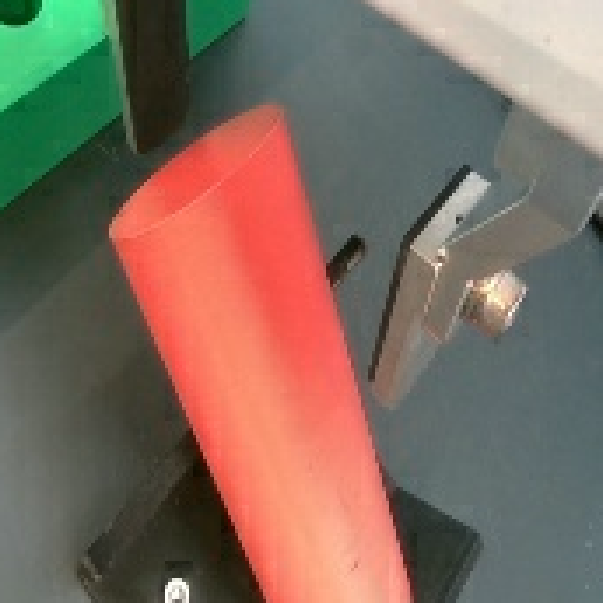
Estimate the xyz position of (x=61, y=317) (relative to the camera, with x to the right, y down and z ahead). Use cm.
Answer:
(-10.0, 0.5, 21.8)

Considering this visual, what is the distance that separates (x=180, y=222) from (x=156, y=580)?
0.12 meters

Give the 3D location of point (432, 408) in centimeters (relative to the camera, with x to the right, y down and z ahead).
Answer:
(6.5, 4.1, 28.1)

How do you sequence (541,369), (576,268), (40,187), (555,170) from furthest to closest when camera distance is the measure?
(576,268) > (541,369) > (40,187) > (555,170)

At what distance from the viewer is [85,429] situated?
21.0cm

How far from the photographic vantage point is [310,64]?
12.29 inches

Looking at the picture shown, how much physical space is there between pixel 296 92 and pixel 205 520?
17.9 centimetres

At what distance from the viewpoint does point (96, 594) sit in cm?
19.0

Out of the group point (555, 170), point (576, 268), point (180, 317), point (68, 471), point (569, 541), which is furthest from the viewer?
point (576, 268)

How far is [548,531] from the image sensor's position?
289 millimetres

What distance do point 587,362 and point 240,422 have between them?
0.26 meters

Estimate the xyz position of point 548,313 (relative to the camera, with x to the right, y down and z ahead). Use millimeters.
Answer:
(141, 6, 332)

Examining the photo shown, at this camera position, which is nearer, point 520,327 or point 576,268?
point 520,327

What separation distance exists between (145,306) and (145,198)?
0.02 meters

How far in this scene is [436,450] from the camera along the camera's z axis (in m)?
0.28

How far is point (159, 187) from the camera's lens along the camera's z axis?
13.7cm

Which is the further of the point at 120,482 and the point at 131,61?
the point at 120,482

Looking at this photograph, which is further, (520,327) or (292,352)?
(520,327)

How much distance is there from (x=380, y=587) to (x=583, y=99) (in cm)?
15.0

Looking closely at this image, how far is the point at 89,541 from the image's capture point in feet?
0.65

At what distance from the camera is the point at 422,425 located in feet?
0.91

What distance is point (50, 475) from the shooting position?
0.20 meters

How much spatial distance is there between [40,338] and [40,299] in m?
0.01
